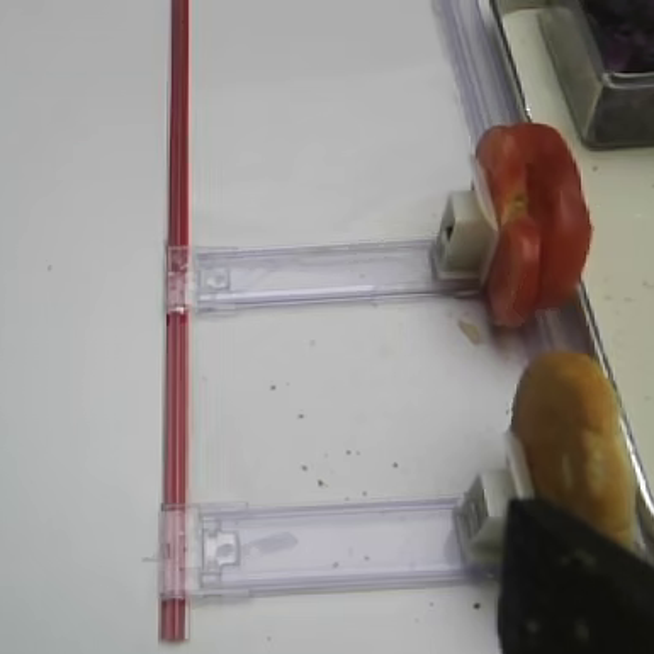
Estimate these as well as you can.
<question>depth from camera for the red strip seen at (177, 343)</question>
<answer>39.4 centimetres</answer>
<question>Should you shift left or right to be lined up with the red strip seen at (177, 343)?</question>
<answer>left</answer>
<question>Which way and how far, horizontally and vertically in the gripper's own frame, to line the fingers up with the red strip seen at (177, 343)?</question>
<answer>left by 2.7 centimetres, then down by 6.3 centimetres</answer>
